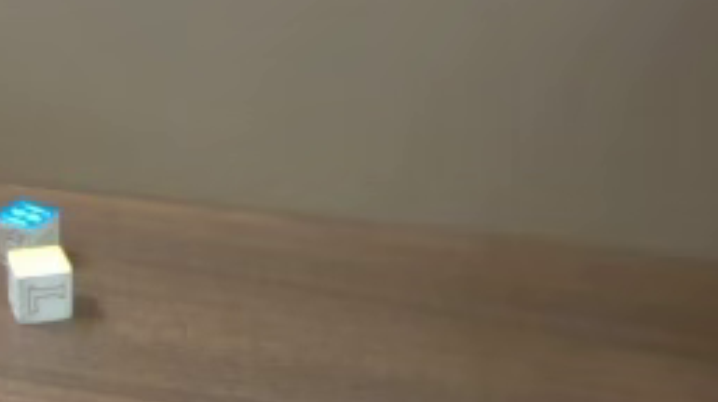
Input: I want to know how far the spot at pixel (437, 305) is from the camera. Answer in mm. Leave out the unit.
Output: 544
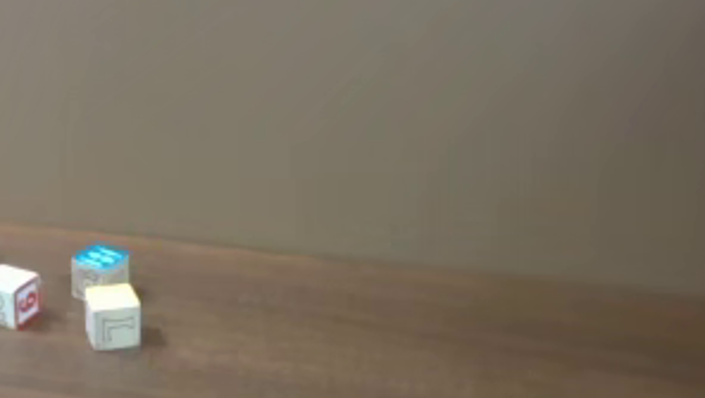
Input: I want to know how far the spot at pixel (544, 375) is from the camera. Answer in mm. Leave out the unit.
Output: 502
